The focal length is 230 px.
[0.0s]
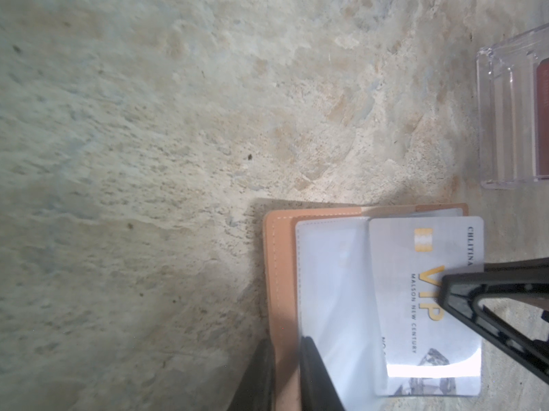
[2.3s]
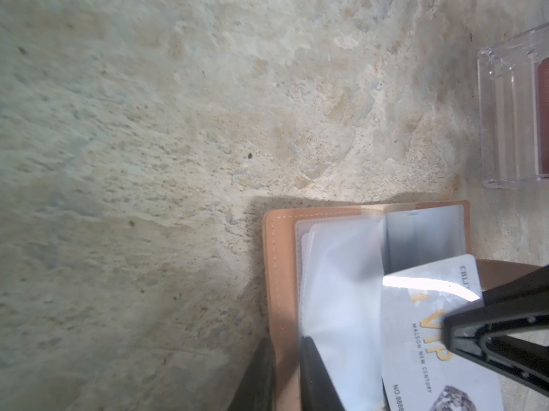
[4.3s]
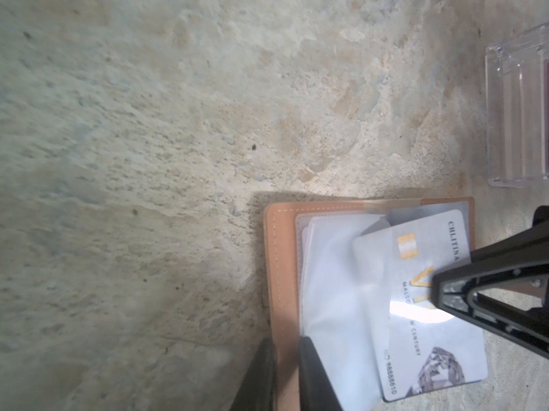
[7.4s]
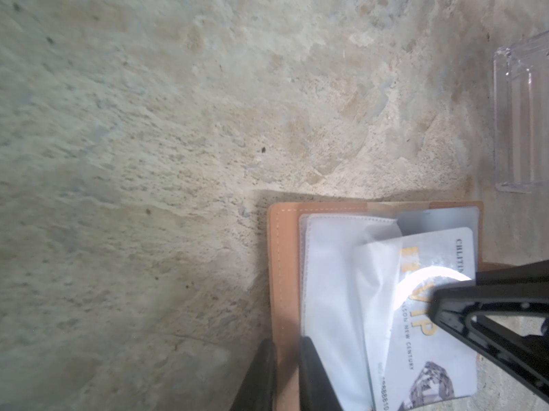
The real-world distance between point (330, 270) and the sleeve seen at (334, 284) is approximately 0.3 in.
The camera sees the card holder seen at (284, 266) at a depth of 3.8 in.
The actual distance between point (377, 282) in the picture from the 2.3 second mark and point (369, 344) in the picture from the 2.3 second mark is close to 1.2 in.
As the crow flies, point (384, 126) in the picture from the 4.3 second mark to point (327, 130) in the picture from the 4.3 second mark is 1.6 in.
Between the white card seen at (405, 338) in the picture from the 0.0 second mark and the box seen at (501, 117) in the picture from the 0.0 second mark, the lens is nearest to the white card.
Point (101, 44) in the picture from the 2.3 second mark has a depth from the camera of 3.1 in.
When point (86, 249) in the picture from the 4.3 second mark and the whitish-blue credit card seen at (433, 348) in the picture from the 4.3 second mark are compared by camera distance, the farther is the whitish-blue credit card seen at (433, 348) in the picture from the 4.3 second mark.
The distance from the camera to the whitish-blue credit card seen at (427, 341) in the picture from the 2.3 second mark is 4.6 in.
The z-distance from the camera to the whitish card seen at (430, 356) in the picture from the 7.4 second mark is 4.6 in.
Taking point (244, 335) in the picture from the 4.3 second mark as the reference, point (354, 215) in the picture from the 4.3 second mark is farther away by 0.9 in.
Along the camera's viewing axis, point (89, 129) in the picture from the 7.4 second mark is 2.9 in out.
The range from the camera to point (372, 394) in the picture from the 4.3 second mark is 4.4 in.
